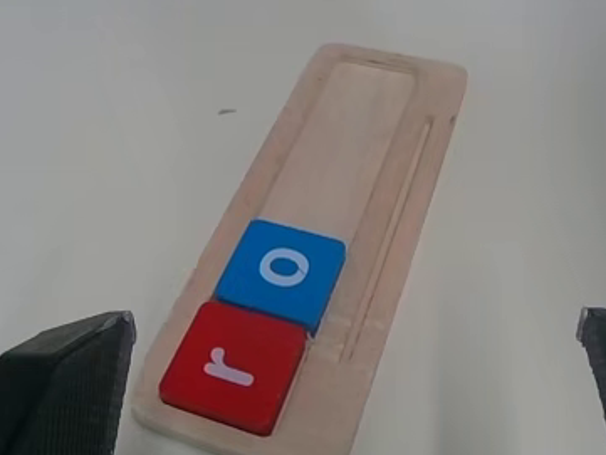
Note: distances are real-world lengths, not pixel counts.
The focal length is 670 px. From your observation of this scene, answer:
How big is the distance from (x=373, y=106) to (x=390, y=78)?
0.057 feet

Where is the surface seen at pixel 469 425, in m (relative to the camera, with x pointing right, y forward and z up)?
(0.038, 0.150, -0.046)

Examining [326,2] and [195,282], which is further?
[326,2]

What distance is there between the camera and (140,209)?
0.653 ft

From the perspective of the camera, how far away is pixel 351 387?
15.2 centimetres

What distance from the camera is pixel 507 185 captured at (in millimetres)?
199

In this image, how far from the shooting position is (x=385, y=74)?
0.764ft

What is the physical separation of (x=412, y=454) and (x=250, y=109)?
0.424 ft

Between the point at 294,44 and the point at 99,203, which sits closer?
the point at 99,203

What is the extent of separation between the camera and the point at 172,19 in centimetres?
26.7

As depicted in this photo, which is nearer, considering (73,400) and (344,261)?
(73,400)

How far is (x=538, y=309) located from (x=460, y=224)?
33 mm

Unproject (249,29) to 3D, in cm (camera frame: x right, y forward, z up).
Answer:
(-2.1, 26.0, 7.6)

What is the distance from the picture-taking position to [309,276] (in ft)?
0.549

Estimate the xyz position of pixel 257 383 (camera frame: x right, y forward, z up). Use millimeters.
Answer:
(-10, 149, -36)

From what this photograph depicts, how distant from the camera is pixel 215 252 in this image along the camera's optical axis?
18.0 centimetres

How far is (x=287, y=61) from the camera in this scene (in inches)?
9.64

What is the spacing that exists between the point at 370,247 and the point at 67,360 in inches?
4.33

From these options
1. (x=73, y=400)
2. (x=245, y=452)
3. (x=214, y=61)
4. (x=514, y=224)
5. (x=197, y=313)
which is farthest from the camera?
(x=214, y=61)

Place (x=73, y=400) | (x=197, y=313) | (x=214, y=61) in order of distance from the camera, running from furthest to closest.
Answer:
(x=214, y=61) > (x=197, y=313) > (x=73, y=400)

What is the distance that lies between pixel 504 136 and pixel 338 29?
8.2 centimetres

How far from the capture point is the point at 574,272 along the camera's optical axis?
0.178 meters

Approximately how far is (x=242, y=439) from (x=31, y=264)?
8.6 centimetres
